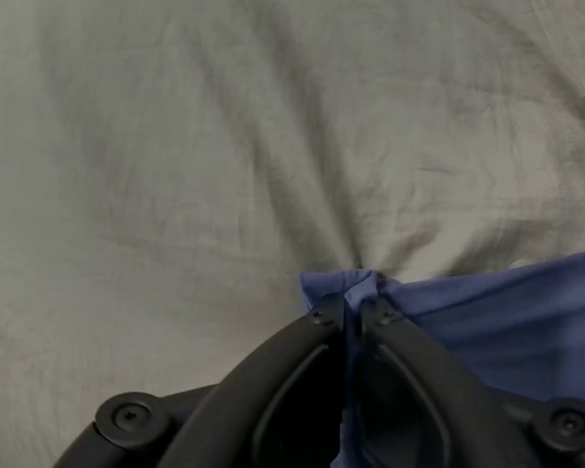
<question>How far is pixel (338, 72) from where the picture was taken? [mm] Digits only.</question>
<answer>100</answer>
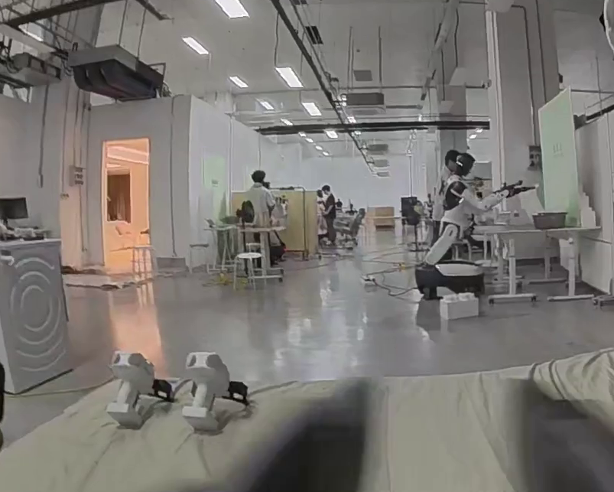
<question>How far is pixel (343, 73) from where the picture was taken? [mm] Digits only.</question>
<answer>8274</answer>
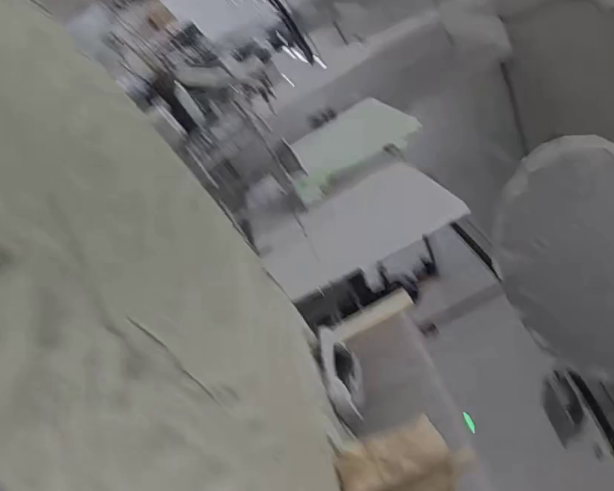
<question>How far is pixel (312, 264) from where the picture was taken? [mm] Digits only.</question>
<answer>3547</answer>
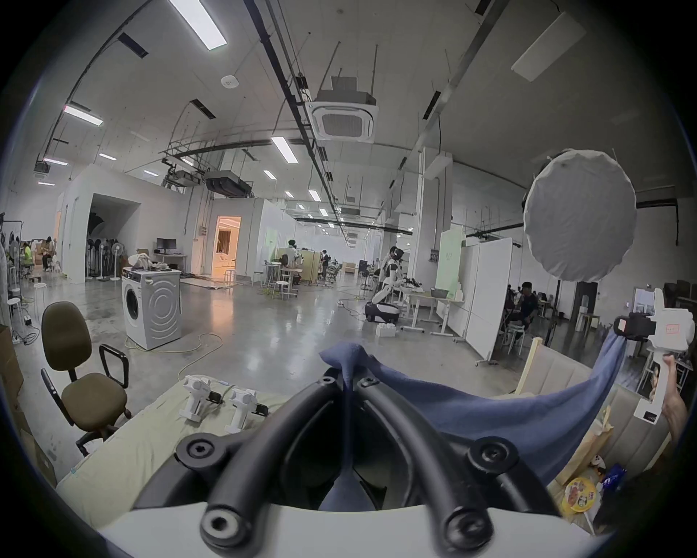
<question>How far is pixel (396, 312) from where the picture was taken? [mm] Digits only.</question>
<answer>4031</answer>
